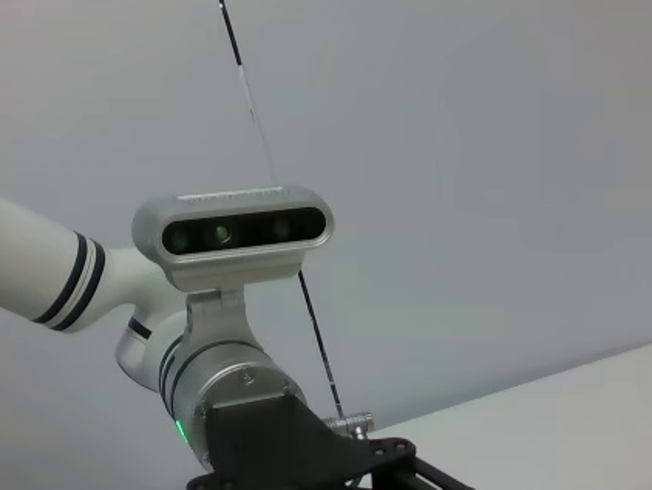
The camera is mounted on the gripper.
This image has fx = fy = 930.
* **point (x=387, y=150) observed depth:** 83.9 centimeters
* **Euclidean point (x=387, y=150)–point (x=78, y=433):** 37.1 centimeters
* **real distance point (x=40, y=439) to point (x=527, y=240):** 47.3 centimeters
* **depth to point (x=376, y=245):** 85.0 centimeters
* **depth at point (x=527, y=240):** 87.0 centimeters
* **point (x=447, y=50) depth (from camera):** 83.5 centimeters
* **range to point (x=572, y=118):** 86.0 centimeters
* **point (x=40, y=439) camera range:** 81.7 centimeters
